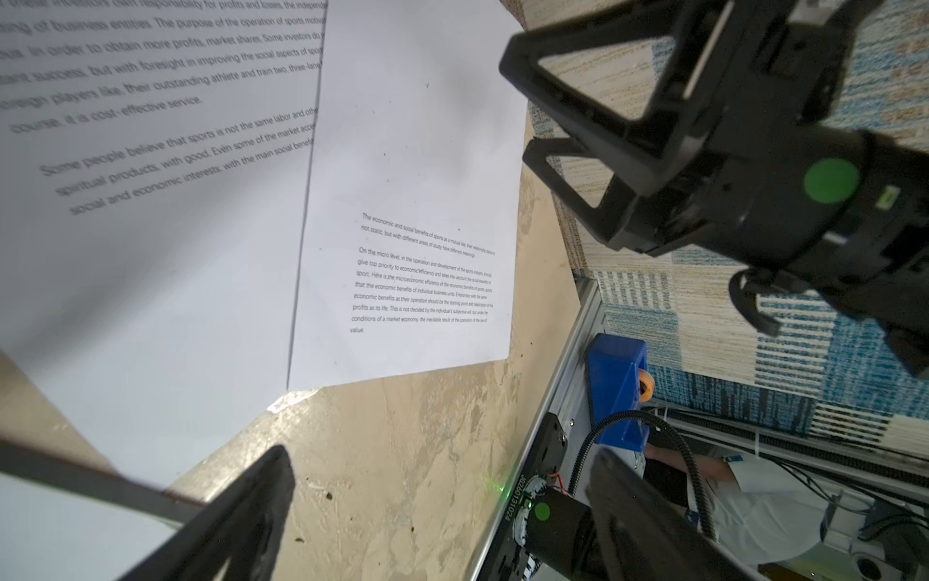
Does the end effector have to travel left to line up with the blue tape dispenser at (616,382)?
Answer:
no
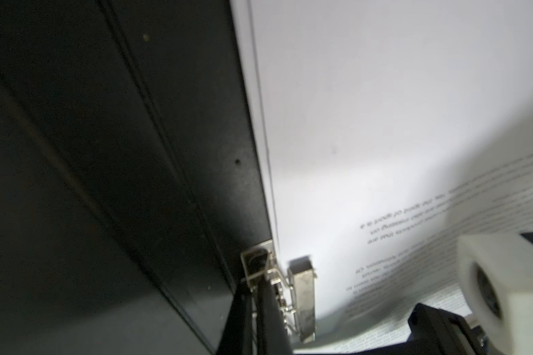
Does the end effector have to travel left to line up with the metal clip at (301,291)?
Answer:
no
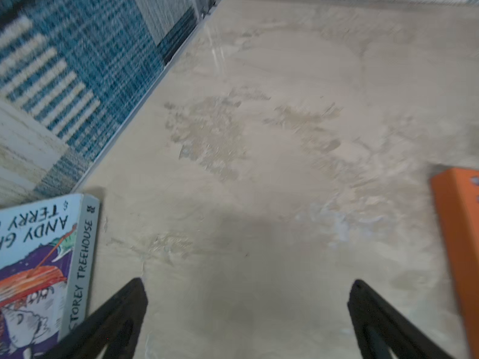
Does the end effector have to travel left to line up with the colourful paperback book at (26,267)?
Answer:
yes
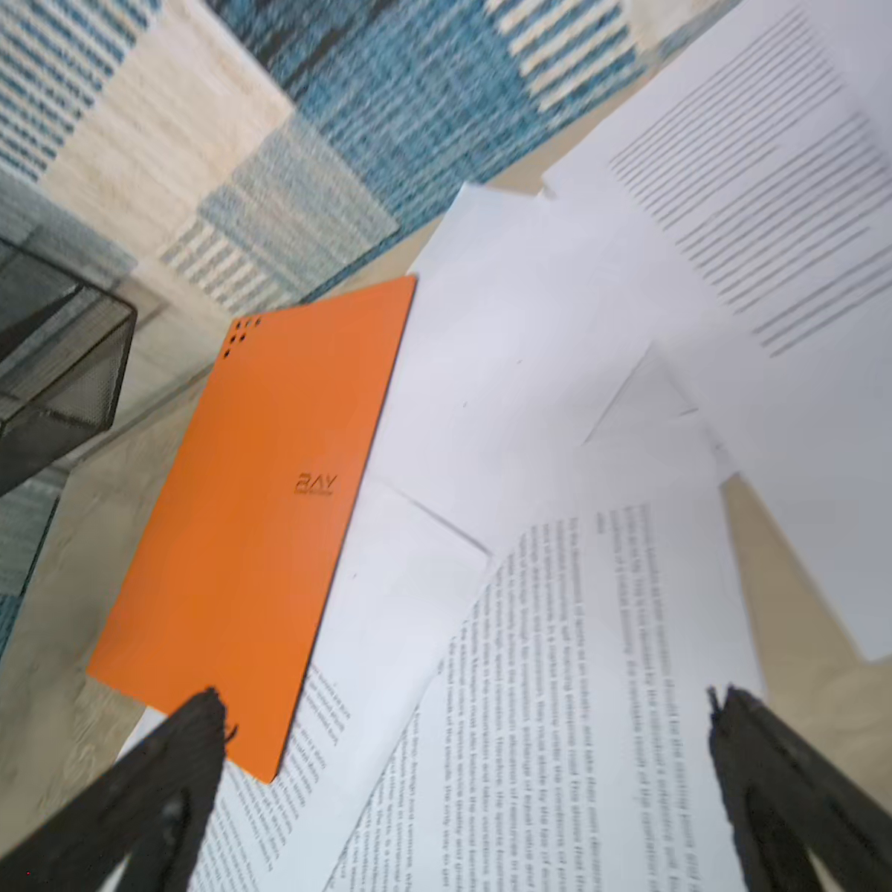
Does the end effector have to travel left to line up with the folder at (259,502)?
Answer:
yes
